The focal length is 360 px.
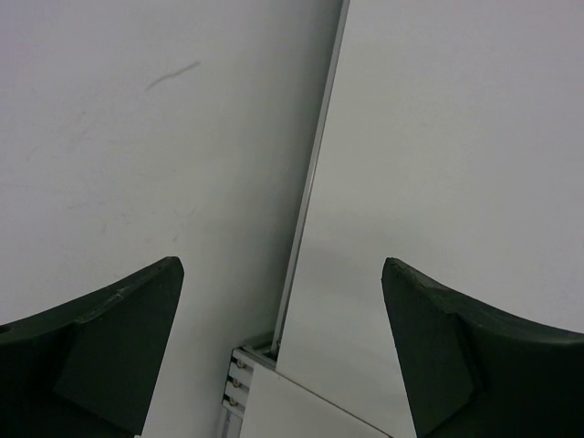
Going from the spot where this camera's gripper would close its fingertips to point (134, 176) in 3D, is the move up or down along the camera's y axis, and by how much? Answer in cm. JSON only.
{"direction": "up", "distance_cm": 6.6}

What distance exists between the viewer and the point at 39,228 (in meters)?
0.311

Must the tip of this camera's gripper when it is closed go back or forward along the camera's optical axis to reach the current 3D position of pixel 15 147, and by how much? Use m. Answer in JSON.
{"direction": "forward", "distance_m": 0.135}

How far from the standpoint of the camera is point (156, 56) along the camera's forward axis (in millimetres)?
359

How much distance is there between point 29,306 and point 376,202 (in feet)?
1.192

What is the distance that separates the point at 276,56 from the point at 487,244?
36.2 cm

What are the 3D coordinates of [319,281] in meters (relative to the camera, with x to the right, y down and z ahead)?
(0.032, 0.074, 0.456)

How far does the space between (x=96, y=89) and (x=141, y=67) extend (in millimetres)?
53

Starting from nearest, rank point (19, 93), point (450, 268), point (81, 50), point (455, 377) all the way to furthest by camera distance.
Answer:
1. point (455, 377)
2. point (19, 93)
3. point (81, 50)
4. point (450, 268)

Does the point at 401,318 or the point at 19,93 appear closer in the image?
the point at 401,318

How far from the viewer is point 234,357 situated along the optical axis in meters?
0.541

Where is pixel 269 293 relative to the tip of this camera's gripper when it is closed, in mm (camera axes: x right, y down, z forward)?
(-36, 101, 454)

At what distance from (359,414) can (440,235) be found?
22.8cm

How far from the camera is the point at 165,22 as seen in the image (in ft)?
1.176

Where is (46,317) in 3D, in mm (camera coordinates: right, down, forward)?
(-60, 23, 86)

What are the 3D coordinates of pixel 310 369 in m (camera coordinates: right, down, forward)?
(0.021, 0.186, 0.456)

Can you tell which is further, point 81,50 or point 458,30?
point 458,30

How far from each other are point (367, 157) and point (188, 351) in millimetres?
351

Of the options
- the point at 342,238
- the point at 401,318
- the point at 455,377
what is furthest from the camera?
the point at 342,238

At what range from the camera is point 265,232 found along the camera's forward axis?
22.04 inches

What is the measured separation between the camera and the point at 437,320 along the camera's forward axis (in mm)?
92

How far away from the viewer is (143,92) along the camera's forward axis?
0.358m

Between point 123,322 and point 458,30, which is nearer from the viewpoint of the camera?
point 123,322

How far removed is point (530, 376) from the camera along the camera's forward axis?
5.6cm

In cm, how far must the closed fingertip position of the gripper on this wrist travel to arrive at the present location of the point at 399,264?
4.8

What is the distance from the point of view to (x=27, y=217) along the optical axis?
30.2cm

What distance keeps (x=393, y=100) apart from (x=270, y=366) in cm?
38.2
